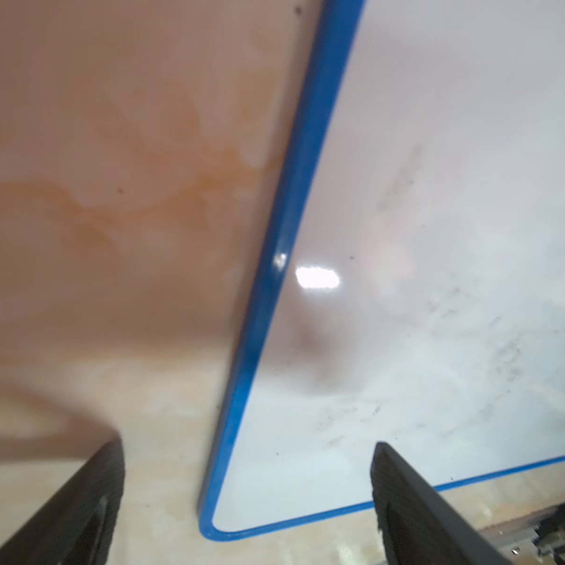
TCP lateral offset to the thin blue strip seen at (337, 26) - right by 1.5 cm
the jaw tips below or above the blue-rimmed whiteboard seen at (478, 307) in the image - below
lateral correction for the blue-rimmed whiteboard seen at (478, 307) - right by 7.8 cm
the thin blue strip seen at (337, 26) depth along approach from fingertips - 0.6 cm
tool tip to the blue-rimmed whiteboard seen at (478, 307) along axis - 3.0 cm
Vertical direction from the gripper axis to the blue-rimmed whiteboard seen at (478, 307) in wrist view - up
